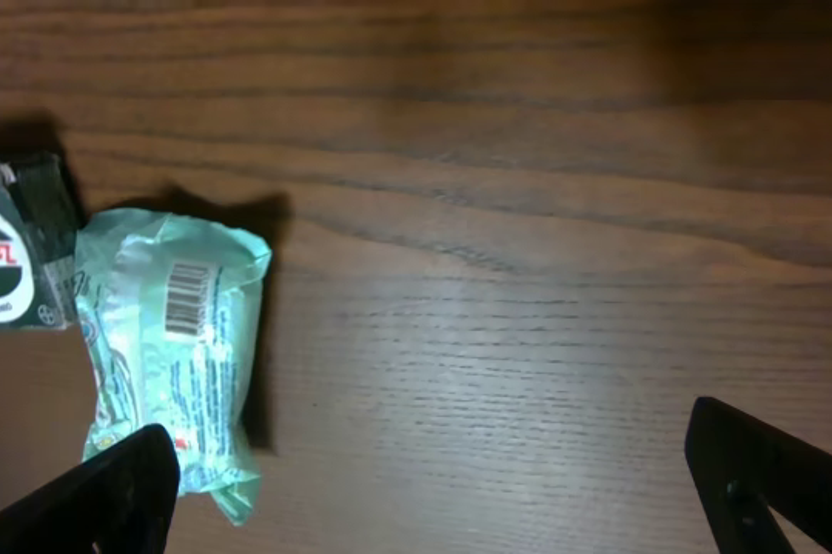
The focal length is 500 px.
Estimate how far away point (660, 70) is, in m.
0.135
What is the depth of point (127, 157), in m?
0.180
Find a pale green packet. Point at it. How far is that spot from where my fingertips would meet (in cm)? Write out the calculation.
Where the fingertips would meet: at (416, 458), depth ≈ 9.5 cm
Pale green packet: at (170, 268), depth ≈ 16.6 cm
Forward = object depth − fingertip depth = 16.6 − 9.5 = 7.1 cm
Right of the fingertips ≈ -8.2 cm
Down from the fingertips ≈ -3.7 cm
Distance = √(forward² + right² + down²) = √(7.1² + (-8.2)² + (-3.7)²) = 11.5 cm
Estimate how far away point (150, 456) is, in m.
0.087
